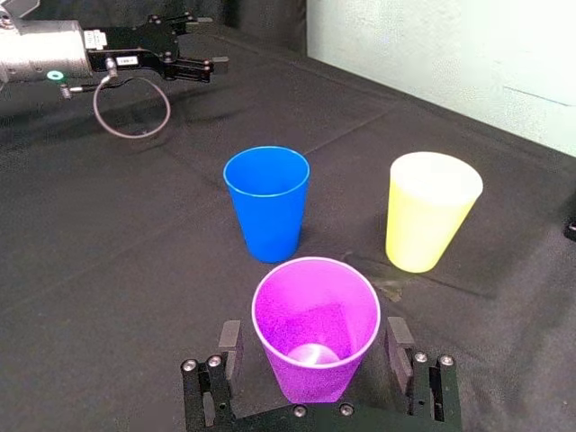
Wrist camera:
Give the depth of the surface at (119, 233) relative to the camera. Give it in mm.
I'd estimate 331 millimetres.
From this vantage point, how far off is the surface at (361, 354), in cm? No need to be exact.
Around 17 centimetres.
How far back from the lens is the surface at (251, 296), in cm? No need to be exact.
I'd say 28 centimetres.
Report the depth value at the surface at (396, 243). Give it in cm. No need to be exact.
The depth is 28 centimetres.
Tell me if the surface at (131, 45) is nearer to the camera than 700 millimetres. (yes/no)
yes
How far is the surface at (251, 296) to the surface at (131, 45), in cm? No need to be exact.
approx 31 centimetres
